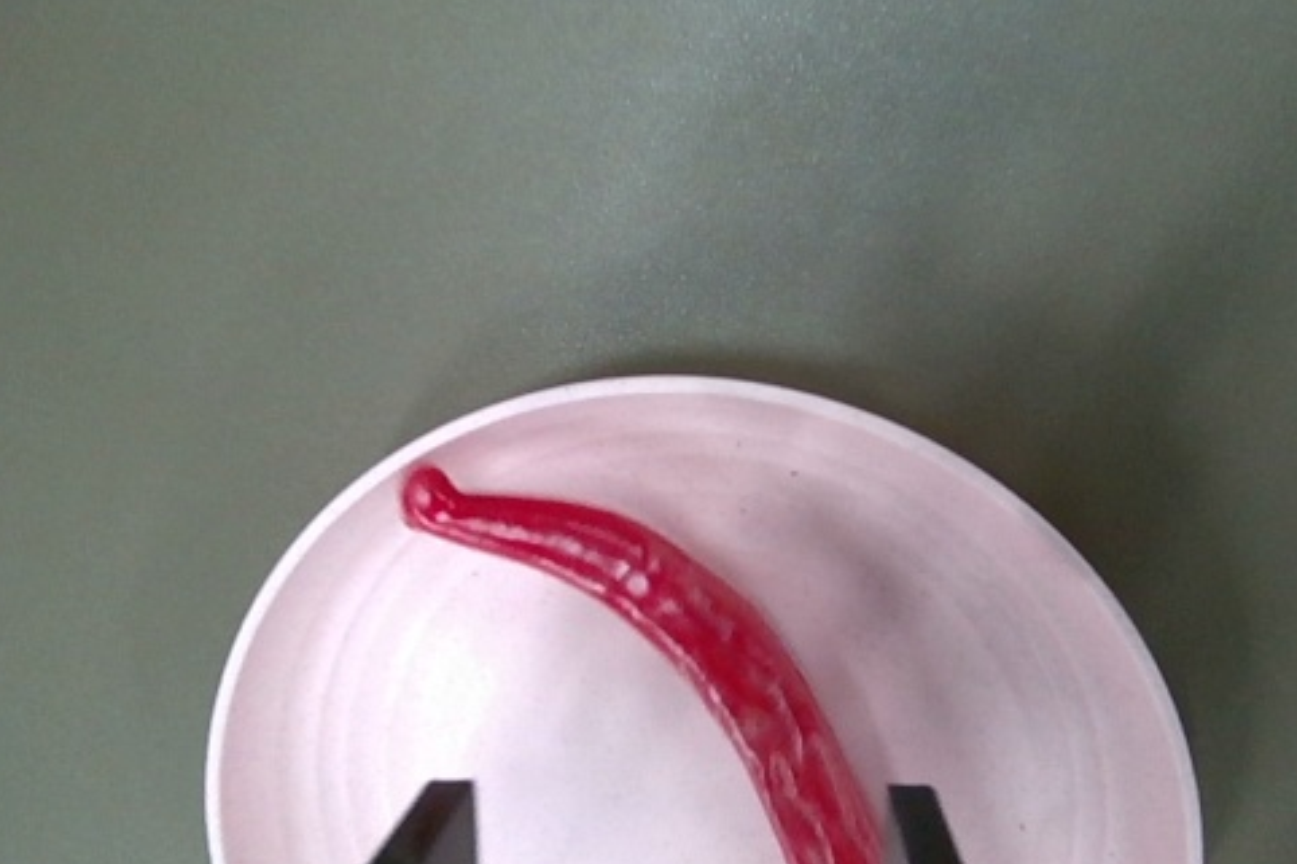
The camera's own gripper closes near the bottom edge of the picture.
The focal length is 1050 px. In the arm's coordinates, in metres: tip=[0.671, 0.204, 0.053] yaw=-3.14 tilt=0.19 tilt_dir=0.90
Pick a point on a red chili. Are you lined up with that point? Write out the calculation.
Red chili: at (711, 682)
Spot straight below the gripper: (720, 698)
Offset right in the picture ≈ -0.002 m
Offset up in the picture ≈ 0.003 m
Picture right, in the arm's axes = (cos(yaw), sin(yaw)) = (cos(-3.14), sin(-3.14)) = (-1.000, -0.002)
Picture up, in the arm's axes = (-sin(yaw), cos(yaw)) = (0.002, -1.000)
Move = offset right × picture right + offset up × picture up = -0.002 × (-1.000, -0.002) + 0.003 × (0.002, -1.000) = (0.002, -0.003) m
Goal = tip + move = (0.671, 0.204) + (0.002, -0.003) = (0.673, 0.201) m
Distance to move = √(0.002² + (-0.003)²) = 0.004 m
Lined up (within 0.02 m)? 0.004 < 0.02, so yes
